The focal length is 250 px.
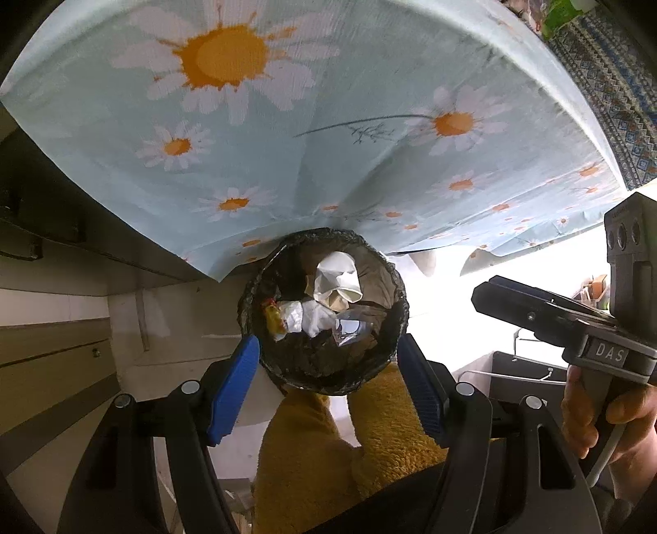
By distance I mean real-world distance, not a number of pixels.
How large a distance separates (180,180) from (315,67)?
9.3 cm

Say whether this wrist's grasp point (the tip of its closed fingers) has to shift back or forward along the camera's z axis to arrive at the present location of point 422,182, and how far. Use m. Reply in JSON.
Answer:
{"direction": "forward", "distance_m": 0.048}

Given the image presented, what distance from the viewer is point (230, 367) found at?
9.0 cm

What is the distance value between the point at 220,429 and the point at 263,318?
0.311 meters

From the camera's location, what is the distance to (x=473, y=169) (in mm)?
153

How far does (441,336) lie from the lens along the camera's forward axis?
1.037 m

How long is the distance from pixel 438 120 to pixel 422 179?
7.9 centimetres

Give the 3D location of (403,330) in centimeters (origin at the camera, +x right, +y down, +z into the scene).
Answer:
(11.5, 8.7, 37.8)

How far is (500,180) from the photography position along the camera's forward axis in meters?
0.172

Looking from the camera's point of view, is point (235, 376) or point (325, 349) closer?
point (235, 376)

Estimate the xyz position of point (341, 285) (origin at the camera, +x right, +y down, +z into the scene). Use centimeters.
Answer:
(1.9, 1.7, 39.7)

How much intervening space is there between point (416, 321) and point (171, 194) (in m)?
1.027

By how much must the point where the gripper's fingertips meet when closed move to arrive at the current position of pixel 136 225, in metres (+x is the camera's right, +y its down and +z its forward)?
(-0.132, -0.068, 0.005)

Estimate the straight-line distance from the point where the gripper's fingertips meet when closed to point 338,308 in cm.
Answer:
30.6

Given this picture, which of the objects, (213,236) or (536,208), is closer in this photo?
(213,236)

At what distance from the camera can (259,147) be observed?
10.6 centimetres

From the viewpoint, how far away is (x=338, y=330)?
16.08 inches

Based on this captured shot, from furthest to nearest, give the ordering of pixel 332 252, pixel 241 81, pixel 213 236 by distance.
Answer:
pixel 332 252, pixel 213 236, pixel 241 81

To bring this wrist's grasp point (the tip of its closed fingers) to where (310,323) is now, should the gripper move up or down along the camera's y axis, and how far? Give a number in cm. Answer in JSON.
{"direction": "down", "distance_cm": 4.7}

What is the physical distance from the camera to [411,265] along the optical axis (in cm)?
102.3

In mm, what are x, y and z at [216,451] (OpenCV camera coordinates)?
(-433, 677, 728)

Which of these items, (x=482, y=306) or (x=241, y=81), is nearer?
(x=241, y=81)

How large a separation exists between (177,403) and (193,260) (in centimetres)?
24.9

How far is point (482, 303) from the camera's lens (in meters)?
0.128

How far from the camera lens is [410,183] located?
180mm

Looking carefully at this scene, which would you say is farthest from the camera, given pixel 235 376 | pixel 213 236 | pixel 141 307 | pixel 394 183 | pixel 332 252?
pixel 141 307

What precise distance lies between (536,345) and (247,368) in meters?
1.532
